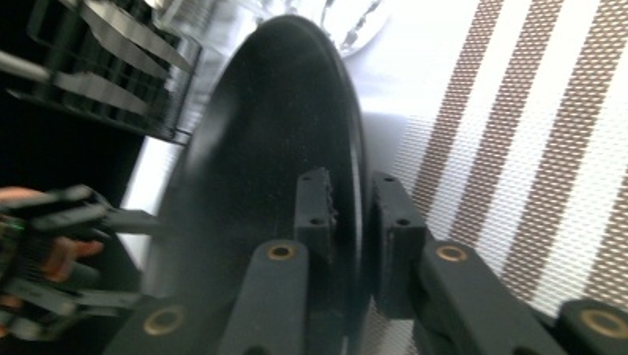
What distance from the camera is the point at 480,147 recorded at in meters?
0.137

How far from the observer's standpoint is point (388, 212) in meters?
0.083

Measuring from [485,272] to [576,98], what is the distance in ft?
0.292

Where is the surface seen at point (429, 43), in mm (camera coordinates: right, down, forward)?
(57, -65, 166)

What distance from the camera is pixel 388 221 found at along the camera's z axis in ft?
0.258

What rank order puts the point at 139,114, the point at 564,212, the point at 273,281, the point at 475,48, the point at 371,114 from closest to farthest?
the point at 273,281 < the point at 564,212 < the point at 475,48 < the point at 371,114 < the point at 139,114

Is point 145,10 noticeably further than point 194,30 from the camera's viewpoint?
Yes

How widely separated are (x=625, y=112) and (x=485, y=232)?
5.7cm

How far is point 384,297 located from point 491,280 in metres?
0.026

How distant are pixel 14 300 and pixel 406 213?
268 millimetres

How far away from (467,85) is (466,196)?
4.8 cm

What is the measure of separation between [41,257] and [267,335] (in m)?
0.275

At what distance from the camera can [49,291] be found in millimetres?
221

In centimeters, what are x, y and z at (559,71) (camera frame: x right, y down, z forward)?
(8.8, -3.8, 12.2)

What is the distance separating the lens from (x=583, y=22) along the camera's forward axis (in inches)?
4.74

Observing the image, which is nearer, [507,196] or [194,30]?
[507,196]

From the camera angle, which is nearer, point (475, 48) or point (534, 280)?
point (534, 280)

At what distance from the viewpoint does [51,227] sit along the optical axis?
24.0 cm

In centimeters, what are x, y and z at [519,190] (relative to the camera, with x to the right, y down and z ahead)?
(7.4, 0.5, 12.3)

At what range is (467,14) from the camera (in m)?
0.155

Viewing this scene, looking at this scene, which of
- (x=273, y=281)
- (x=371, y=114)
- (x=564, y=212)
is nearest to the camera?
(x=273, y=281)

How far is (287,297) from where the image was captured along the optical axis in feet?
0.198

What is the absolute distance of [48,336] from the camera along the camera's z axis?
0.703 feet
